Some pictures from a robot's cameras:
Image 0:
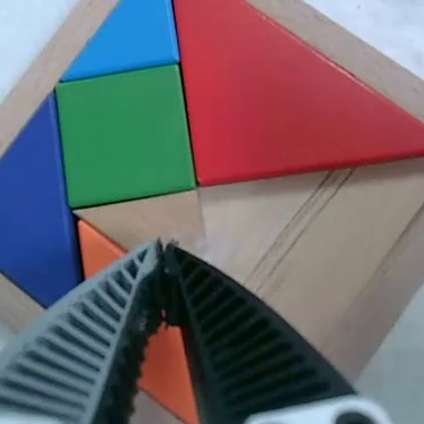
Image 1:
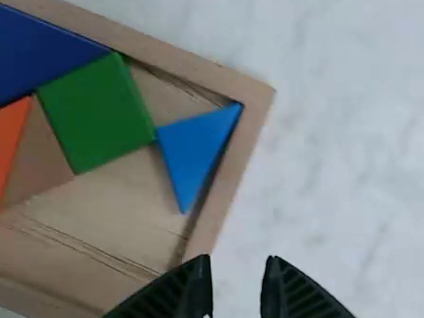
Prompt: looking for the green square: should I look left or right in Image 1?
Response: left

